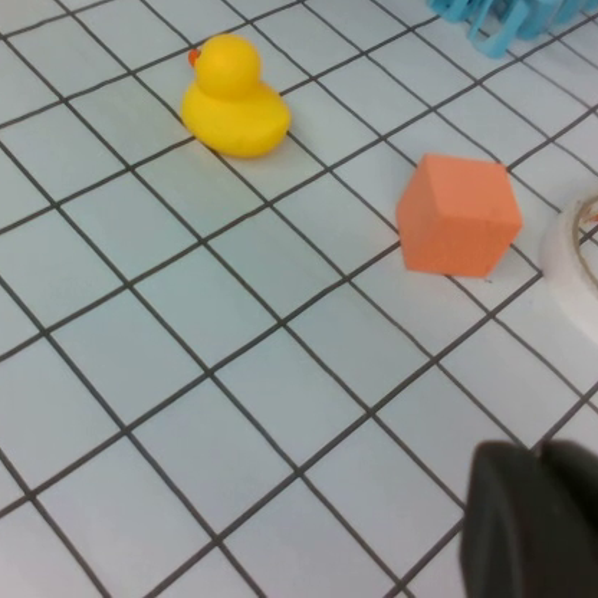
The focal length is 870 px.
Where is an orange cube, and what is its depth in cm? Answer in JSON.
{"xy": [457, 213], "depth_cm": 35.5}
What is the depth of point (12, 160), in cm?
37.6
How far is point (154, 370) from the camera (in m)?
0.326
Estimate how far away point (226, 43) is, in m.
0.380
